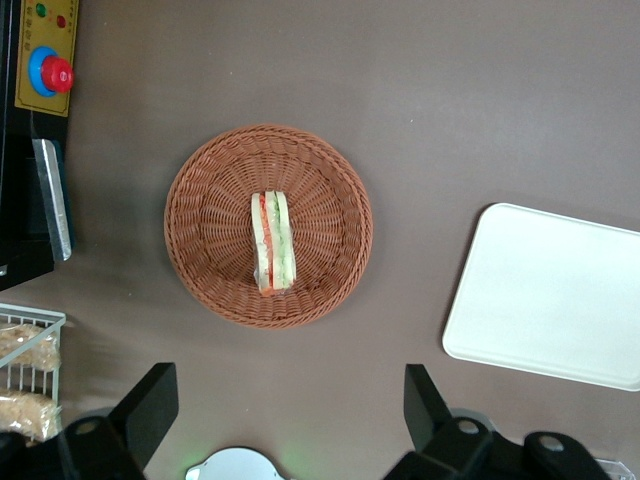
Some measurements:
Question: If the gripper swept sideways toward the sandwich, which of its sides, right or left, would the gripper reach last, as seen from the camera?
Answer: Left

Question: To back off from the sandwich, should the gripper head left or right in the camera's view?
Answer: Right

